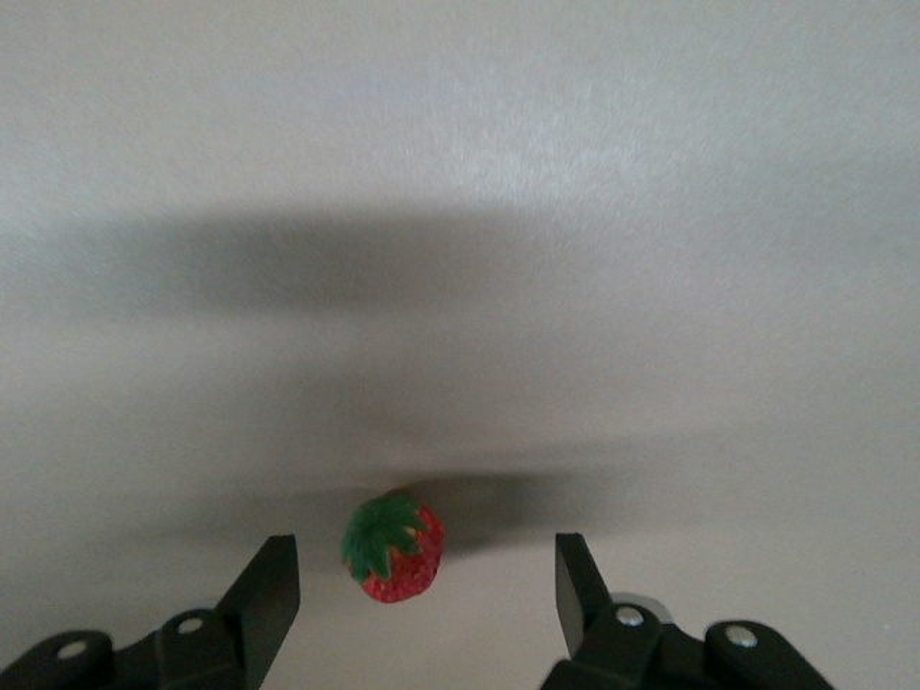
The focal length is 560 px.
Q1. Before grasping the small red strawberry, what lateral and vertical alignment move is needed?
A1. 0.010 meters left, then 0.002 meters up

